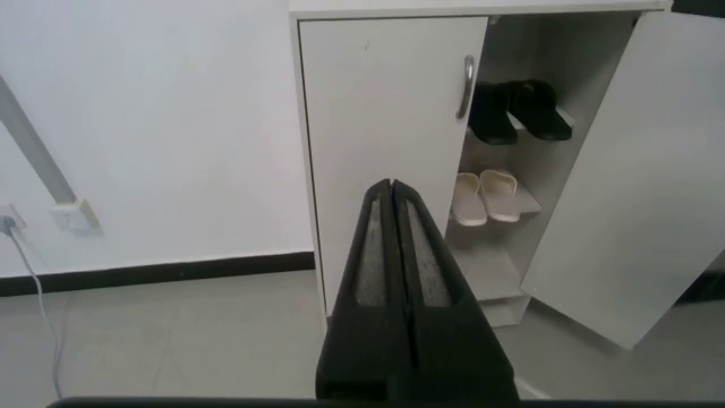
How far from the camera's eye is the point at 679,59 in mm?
459

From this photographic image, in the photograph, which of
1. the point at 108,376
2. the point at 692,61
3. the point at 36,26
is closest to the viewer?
the point at 692,61

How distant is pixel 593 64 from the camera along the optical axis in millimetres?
558

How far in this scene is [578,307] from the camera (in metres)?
0.731

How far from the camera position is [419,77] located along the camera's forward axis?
45.2 centimetres

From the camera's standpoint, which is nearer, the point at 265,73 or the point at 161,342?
the point at 265,73

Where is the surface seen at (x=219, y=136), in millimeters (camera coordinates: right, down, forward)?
(-285, -142, 735)

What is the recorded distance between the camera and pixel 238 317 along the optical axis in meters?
0.891

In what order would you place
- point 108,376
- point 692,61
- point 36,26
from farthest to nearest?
point 108,376
point 36,26
point 692,61

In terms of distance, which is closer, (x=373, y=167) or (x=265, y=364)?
(x=373, y=167)

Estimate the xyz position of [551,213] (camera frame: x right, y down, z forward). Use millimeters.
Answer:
(355, 11, 695)

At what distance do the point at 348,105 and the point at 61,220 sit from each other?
2.382 feet

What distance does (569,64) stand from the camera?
61.4 cm

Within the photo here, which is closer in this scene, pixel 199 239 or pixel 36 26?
pixel 36 26

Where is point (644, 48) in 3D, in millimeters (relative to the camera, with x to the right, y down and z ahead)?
(364, -206, 475)

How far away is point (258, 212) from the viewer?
0.870m

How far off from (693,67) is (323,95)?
456mm

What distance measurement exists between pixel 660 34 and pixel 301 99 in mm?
451

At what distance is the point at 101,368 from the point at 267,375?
36.8 cm

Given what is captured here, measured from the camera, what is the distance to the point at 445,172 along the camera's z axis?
0.557m

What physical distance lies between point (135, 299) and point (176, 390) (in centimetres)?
29.5

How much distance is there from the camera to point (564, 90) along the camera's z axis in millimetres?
633

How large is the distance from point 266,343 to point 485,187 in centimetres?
59.4
